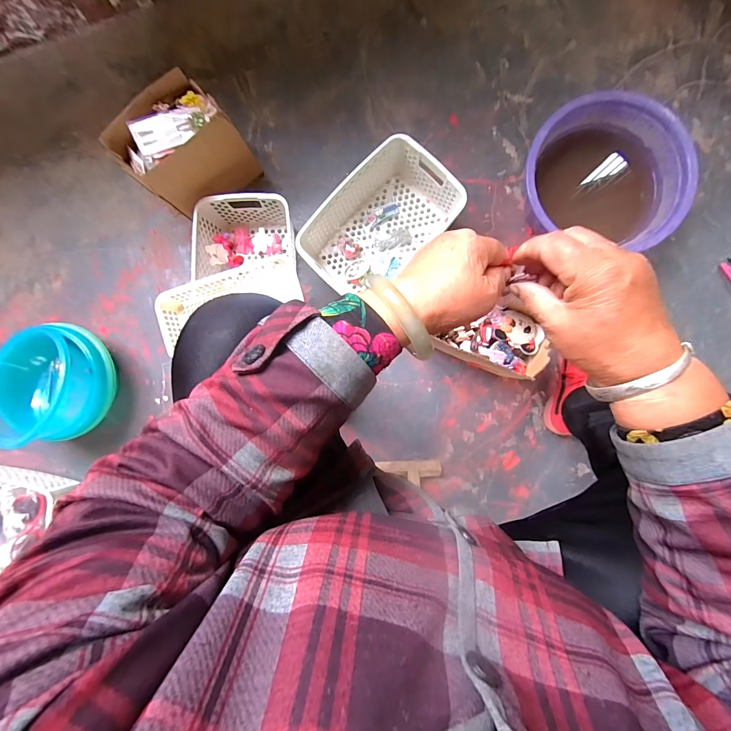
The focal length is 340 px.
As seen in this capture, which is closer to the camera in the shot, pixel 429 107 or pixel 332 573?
pixel 332 573

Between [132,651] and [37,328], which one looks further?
[37,328]

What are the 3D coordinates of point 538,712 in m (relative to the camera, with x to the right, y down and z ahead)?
(0.078, 0.157, 0.156)

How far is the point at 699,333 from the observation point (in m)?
0.715

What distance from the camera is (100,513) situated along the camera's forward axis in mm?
189

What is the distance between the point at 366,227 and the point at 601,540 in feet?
2.140

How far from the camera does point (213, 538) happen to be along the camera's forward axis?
0.215m

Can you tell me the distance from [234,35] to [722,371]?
128.9 cm

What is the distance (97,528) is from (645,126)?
978mm

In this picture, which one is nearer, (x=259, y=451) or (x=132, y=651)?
(x=132, y=651)

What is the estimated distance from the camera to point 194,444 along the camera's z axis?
0.218 m

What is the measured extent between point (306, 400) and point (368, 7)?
3.183 ft

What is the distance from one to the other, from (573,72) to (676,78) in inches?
8.68

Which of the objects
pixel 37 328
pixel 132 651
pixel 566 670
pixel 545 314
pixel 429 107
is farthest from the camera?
pixel 429 107

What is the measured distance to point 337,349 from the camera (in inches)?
8.92

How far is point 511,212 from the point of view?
737 millimetres

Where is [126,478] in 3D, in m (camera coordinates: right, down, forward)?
(-0.147, 0.070, 0.211)

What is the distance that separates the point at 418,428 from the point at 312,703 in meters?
0.619

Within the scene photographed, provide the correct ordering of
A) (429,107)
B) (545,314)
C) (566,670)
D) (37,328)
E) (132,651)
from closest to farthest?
(132,651) < (566,670) < (545,314) < (37,328) < (429,107)

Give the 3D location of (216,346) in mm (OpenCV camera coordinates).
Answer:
(-120, -15, 278)

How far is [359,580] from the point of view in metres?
0.194

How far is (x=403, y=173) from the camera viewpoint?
71.6 centimetres

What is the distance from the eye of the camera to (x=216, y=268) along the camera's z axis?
2.419 feet
